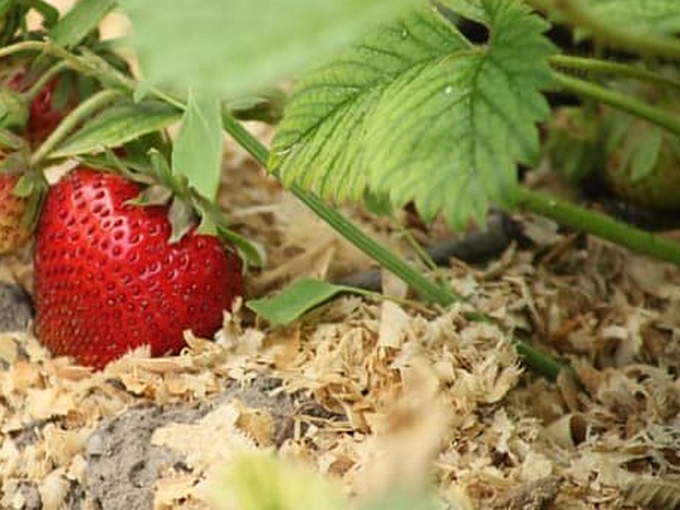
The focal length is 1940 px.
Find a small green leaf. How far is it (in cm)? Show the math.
Position in the image: (422, 114)
Edges: (270, 167), (548, 72)
Apparent size = sqrt((548 - 270)^2 + (167 - 72)^2) = 294 px
Real size ≈ 4.6 cm
Depth = focal length * real size / apparent size = 1940 * 4.6 / 294 = 30.4 cm
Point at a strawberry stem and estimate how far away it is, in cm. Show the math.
Position in the image: (391, 260)
Edges: (224, 128), (555, 376)
Apparent size = sqrt((555 - 224)^2 + (376 - 128)^2) = 414 px
Real size ≈ 7.2 cm
Depth = focal length * real size / apparent size = 1940 * 7.2 / 414 = 33.7 cm
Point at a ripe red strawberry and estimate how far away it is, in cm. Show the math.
Position in the image: (123, 273)
Edges: (36, 237), (222, 313)
Apparent size = sqrt((222 - 36)^2 + (313 - 237)^2) = 201 px
Real size ≈ 3.6 cm
Depth = focal length * real size / apparent size = 1940 * 3.6 / 201 = 34.7 cm
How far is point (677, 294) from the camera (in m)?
0.360
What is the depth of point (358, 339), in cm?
33.7
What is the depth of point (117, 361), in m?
0.347
